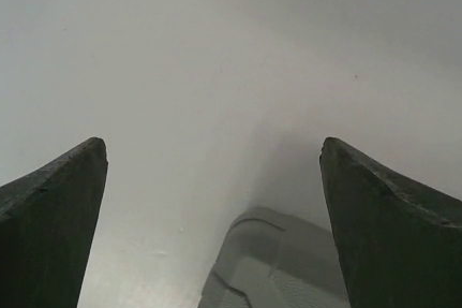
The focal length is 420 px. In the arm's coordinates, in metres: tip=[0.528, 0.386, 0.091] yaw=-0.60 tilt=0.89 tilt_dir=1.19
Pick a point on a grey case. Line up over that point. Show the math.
Grey case: pixel (274, 297)
Where the gripper would land: (250, 125)
Offset right in the picture ≈ 0.019 m
Offset up in the picture ≈ -0.067 m
Picture right, in the arm's axes = (cos(yaw), sin(yaw)) = (cos(-0.60), sin(-0.60)) = (0.825, -0.565)
Picture up, in the arm's axes = (-sin(yaw), cos(yaw)) = (0.565, 0.825)
Move = offset right × picture right + offset up × picture up = 0.019 × (0.825, -0.565) + (-0.067) × (0.565, 0.825) = (-0.022, -0.066) m
Target = tip + move = (0.528, 0.386) + (-0.022, -0.066) = (0.506, 0.320) m
Length of the move = √((-0.022)² + (-0.066)²) = 0.070 m
Lined up to begin with (within 0.02 m)? 0.070 ≥ 0.02, so no
